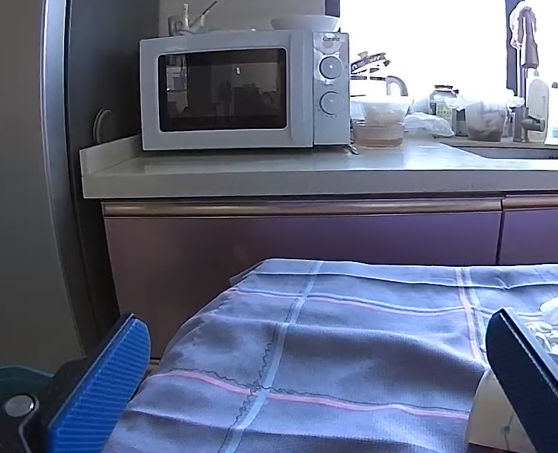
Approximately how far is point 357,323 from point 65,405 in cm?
30.9

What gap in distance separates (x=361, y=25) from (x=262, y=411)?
4.005 ft

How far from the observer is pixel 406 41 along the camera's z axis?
47.15 inches

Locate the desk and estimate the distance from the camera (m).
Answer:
(312, 439), 0.223 m

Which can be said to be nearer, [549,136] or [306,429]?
[306,429]

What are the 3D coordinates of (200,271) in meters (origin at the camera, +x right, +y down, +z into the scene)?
(-0.135, 0.079, 0.715)

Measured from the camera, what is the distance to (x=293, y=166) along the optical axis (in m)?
0.712

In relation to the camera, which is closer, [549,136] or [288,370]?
[288,370]

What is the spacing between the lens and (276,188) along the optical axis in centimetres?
67.2

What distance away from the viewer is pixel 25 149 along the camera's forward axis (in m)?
0.568

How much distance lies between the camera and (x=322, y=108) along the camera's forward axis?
82.8 centimetres

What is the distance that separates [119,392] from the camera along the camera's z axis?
0.304 ft

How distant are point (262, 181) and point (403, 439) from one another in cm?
50.4

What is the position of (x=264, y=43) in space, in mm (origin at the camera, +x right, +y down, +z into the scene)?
(-34, -362, 779)

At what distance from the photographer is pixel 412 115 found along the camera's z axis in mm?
1140

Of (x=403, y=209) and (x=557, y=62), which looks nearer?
(x=403, y=209)

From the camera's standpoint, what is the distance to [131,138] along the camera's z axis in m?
0.870

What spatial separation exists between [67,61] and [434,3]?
1.121 meters
